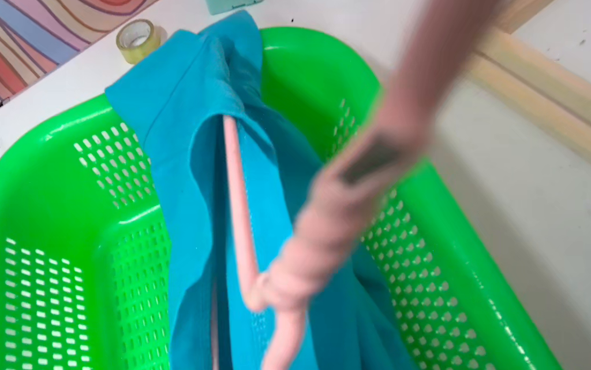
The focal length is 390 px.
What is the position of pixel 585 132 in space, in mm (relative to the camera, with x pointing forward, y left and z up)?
(304, -193, 31)

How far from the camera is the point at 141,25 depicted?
1.332ft

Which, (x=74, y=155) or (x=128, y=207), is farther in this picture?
(x=128, y=207)

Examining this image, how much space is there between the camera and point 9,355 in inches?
7.58

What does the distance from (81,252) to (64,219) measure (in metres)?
0.031

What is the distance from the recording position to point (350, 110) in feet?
0.802

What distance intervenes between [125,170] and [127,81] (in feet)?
0.214

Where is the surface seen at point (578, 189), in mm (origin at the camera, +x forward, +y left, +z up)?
(304, -191, -5)

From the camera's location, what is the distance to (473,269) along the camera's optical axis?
0.184m

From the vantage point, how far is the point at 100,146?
263 millimetres

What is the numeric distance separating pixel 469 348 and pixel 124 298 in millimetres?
233

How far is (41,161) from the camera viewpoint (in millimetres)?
243

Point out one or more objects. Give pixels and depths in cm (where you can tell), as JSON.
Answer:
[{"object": "tape roll", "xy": [139, 39], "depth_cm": 41.1}, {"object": "pink wire hanger", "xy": [239, 203]}]

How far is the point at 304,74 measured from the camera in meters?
0.268

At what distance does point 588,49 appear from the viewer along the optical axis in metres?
0.359

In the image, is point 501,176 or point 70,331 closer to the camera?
point 70,331

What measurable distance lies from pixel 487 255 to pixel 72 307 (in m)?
0.260

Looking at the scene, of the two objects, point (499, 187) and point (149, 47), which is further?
point (149, 47)
